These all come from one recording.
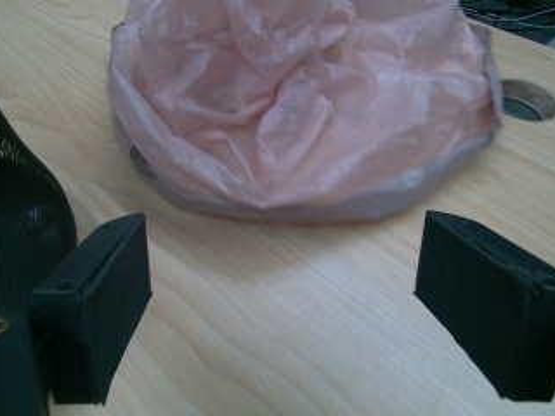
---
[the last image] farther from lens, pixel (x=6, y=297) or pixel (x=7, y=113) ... pixel (x=7, y=113)
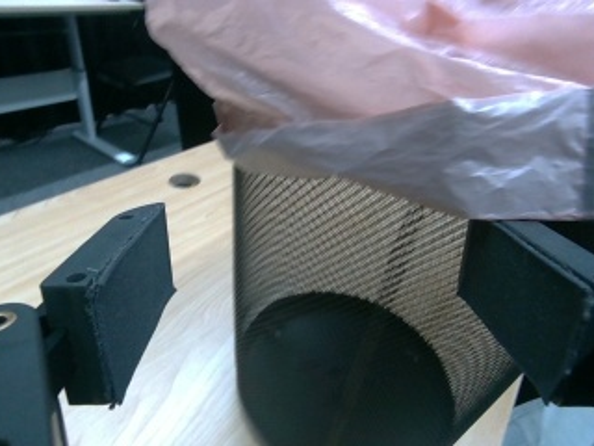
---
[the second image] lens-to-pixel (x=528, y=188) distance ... 8.8 centimeters
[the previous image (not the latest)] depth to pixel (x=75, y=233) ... 19.7 centimeters
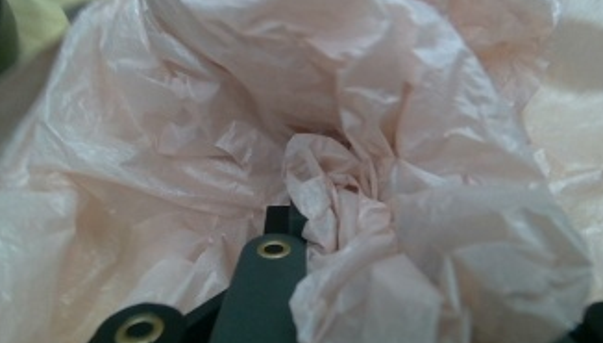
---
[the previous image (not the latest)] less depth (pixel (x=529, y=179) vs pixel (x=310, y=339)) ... pixel (x=529, y=179)
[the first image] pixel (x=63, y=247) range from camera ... 18.8 centimeters
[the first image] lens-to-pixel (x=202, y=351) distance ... 17.4 centimeters
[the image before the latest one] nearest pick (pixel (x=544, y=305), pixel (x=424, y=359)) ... pixel (x=544, y=305)
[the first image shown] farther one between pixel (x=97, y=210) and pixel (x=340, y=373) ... pixel (x=97, y=210)
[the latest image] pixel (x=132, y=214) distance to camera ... 13.5 centimeters
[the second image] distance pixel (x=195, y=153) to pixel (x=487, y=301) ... 69.3 centimeters
